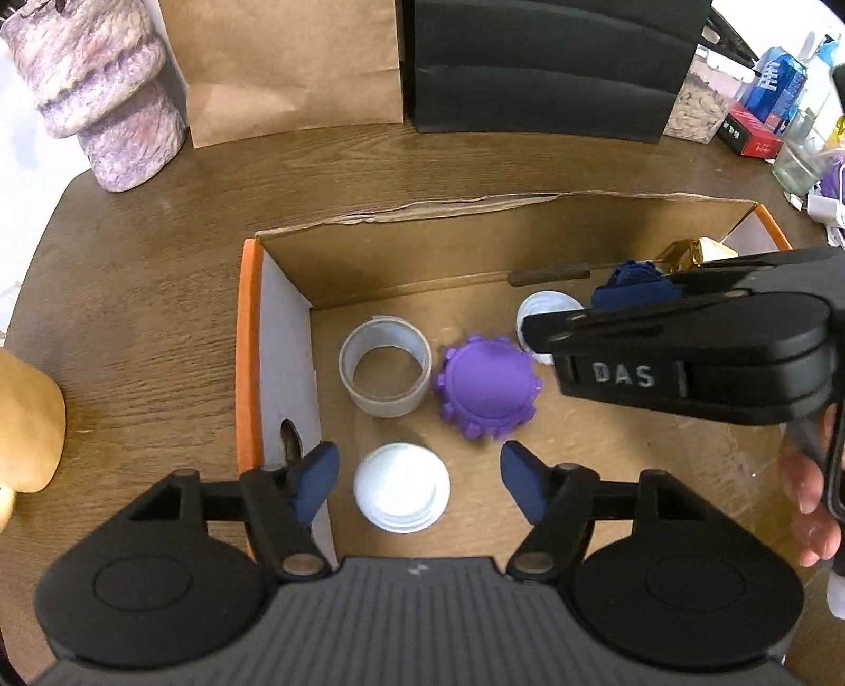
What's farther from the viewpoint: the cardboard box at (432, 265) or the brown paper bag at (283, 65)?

brown paper bag

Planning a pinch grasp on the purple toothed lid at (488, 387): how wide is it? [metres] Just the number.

0.053

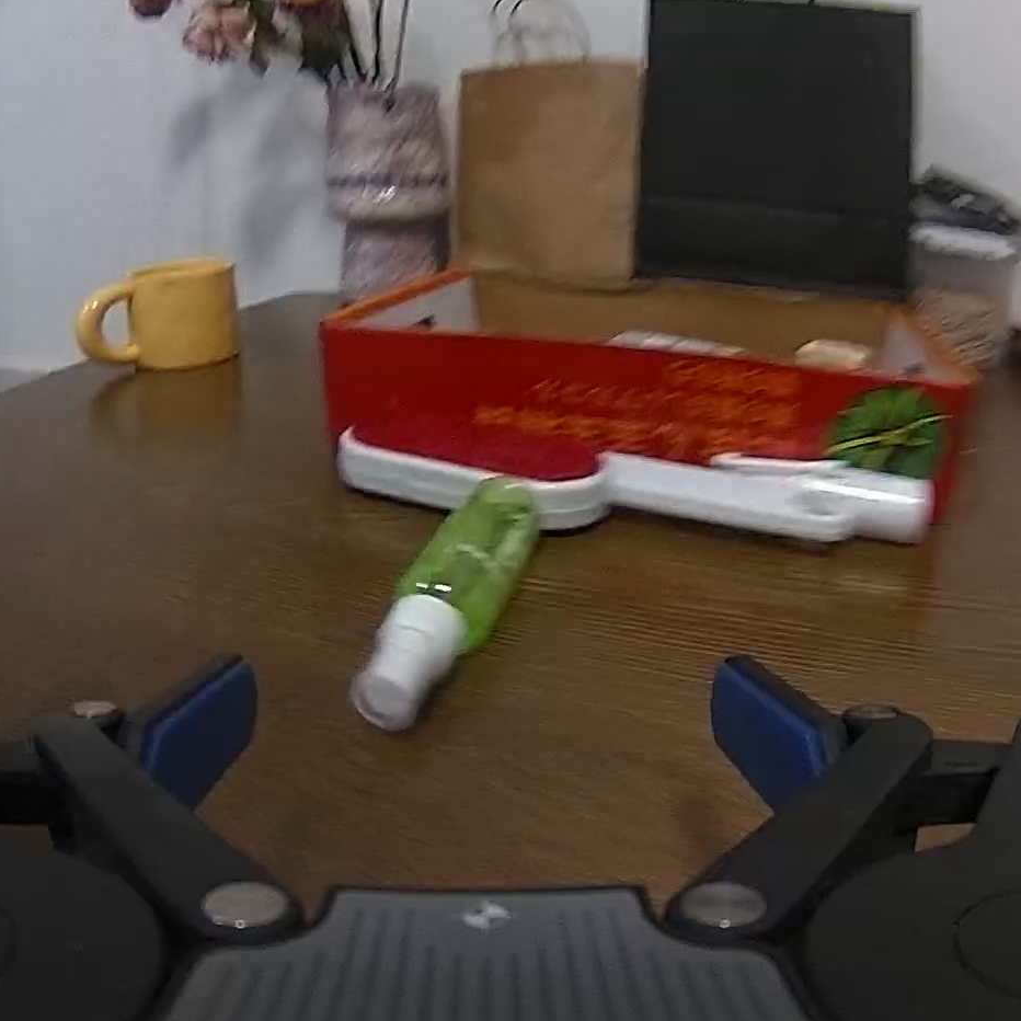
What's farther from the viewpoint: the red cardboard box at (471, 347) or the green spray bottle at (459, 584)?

red cardboard box

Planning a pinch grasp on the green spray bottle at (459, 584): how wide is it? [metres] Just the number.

0.034

